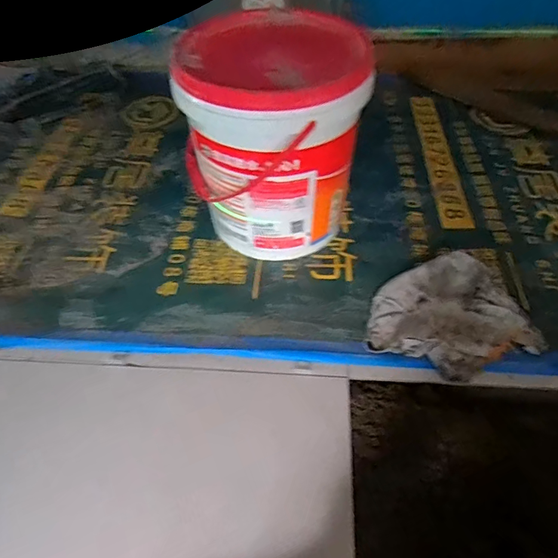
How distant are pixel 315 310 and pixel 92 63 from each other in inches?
46.85

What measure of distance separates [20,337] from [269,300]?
0.44m

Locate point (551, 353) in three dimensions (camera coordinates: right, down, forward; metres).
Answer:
(0.449, 0.124, 0.677)

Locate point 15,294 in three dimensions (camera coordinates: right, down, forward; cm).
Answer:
(-50.5, 2.9, 79.3)

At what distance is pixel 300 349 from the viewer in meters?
0.69

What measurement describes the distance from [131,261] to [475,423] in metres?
0.68

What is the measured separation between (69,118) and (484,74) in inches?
48.11

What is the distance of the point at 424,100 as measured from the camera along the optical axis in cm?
117.4

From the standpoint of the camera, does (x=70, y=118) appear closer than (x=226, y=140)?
No

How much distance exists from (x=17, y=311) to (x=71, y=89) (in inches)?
32.86

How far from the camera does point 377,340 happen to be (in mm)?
688

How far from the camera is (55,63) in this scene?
1.33 metres

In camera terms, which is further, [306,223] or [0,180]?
[0,180]

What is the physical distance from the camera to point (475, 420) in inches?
25.47

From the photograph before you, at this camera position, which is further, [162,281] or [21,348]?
[162,281]

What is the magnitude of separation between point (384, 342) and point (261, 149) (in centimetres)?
36.4

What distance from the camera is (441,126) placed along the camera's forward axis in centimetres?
110.2

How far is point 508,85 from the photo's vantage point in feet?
4.19

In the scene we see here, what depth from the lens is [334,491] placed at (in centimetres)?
55.9

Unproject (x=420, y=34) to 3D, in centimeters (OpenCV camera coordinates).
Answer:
(41.6, -72.0, 123.8)

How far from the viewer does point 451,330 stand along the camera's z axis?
2.300 feet

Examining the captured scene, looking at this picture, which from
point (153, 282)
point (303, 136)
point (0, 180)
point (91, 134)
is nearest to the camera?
point (303, 136)

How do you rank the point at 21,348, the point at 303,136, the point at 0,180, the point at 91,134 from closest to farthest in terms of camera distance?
1. the point at 303,136
2. the point at 21,348
3. the point at 0,180
4. the point at 91,134
